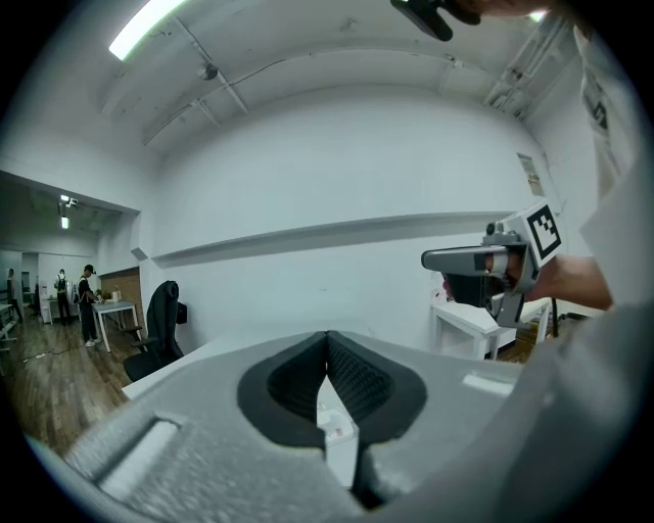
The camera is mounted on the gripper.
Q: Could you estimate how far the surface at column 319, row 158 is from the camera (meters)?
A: Its depth is about 1.153 meters.
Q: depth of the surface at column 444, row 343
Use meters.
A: The surface at column 444, row 343 sits about 1.099 meters away.
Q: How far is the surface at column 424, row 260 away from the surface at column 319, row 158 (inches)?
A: Close to 51.7 inches.
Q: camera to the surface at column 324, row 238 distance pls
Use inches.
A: I'd estimate 50.4 inches.
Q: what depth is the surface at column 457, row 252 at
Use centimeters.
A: The surface at column 457, row 252 sits about 13.3 centimeters away.
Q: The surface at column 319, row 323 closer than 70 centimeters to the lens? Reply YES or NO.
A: NO
